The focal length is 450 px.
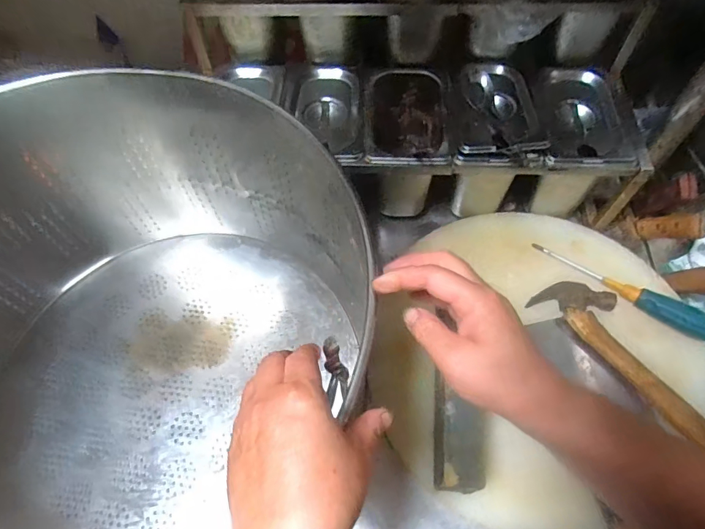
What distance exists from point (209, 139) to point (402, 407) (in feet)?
1.26

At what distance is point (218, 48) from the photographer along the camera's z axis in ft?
2.08

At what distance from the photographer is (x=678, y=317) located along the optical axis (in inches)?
21.63

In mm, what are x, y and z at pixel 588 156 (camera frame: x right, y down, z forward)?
(289, -132, 550)

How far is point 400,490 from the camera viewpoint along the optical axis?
50.2cm

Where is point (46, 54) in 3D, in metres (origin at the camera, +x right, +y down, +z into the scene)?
(-0.580, -0.396, 0.851)

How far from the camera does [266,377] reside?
0.835 feet

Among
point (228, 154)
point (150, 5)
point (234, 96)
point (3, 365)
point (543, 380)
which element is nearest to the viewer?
point (543, 380)

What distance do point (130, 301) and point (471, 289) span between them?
1.765 ft

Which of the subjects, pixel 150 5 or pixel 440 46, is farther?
pixel 150 5

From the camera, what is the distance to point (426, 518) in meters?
0.49

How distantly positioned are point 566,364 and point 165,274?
0.56 m

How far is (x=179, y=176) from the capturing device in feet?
1.91

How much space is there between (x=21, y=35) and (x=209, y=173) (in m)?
0.59

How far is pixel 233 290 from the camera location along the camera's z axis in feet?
2.10

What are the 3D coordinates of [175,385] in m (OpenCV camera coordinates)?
(-0.231, 0.158, 0.577)

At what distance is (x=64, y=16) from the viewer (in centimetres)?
79.8

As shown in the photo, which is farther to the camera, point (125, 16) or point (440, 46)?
point (125, 16)

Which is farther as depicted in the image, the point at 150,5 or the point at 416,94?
the point at 150,5

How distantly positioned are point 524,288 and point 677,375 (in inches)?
7.87

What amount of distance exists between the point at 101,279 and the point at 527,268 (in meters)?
0.62

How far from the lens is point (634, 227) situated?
2.229 feet

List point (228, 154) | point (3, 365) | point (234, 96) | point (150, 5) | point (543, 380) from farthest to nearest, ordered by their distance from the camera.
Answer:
1. point (150, 5)
2. point (3, 365)
3. point (228, 154)
4. point (234, 96)
5. point (543, 380)
